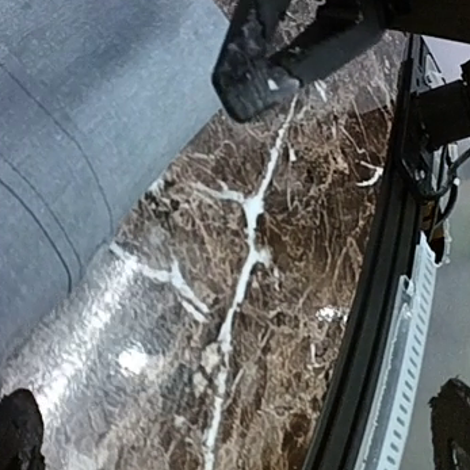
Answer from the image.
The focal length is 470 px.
Robot, is the cloth seen at (12,46) under 20 centimetres from your finger tips? Yes or no?
yes

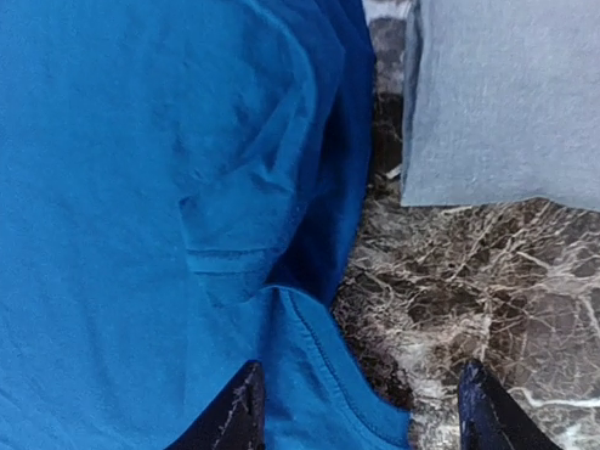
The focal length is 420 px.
Robot, is the blue cloth seen at (179,97) under 10 centimetres from your finger tips? Yes or no?
no

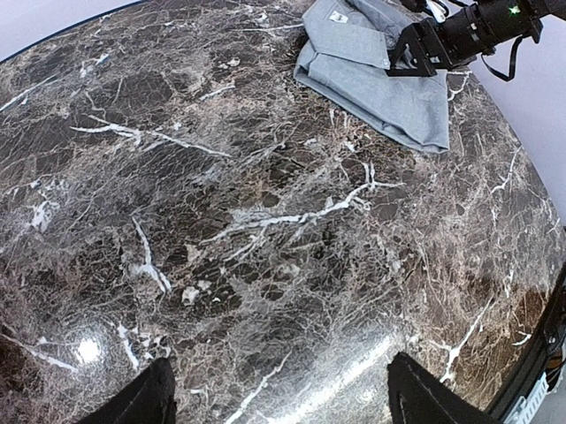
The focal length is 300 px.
Robot, is the cloth seen at (342,62) under 65 centimetres from your finger tips? Yes or no?
yes

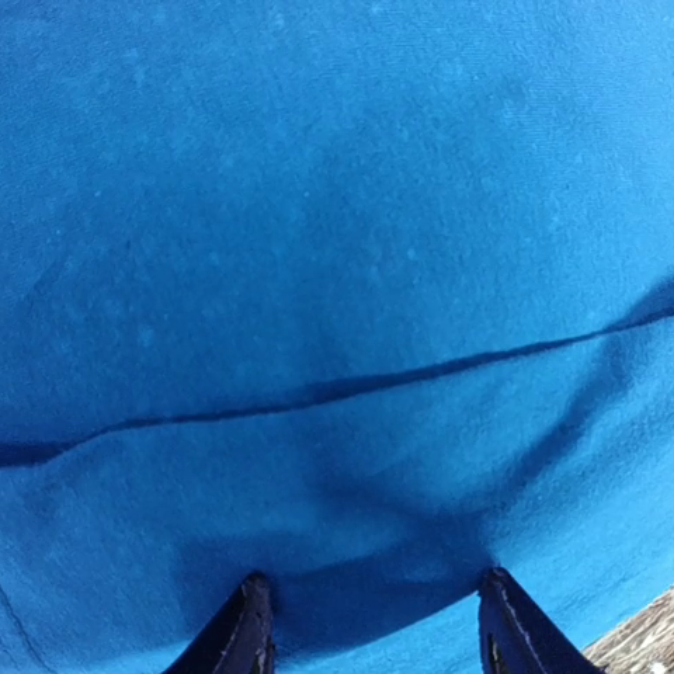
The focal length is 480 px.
Robot, is the blue cloth seen at (367,302) under 14 centimetres from your finger tips? Yes or no?
yes

